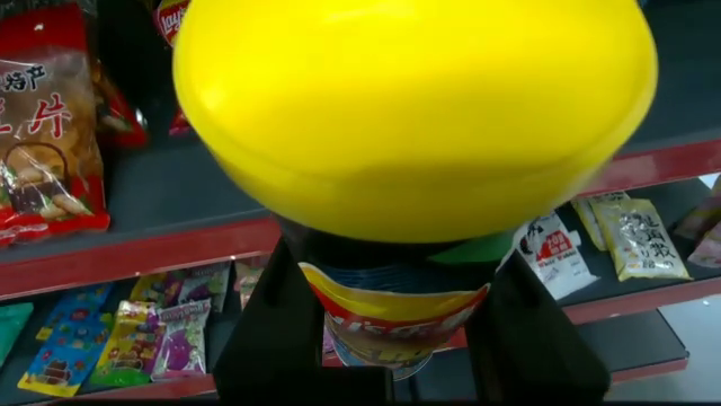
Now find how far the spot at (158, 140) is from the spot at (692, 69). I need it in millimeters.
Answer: 691 mm
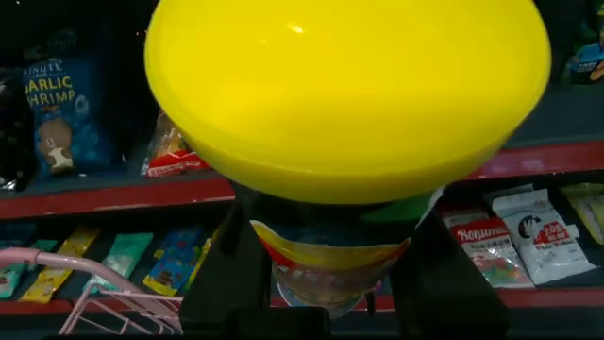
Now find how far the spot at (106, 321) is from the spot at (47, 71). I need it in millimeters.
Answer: 684 mm
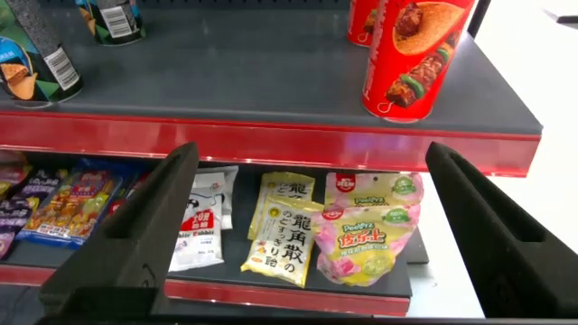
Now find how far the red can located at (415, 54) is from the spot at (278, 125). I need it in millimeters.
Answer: 124 mm
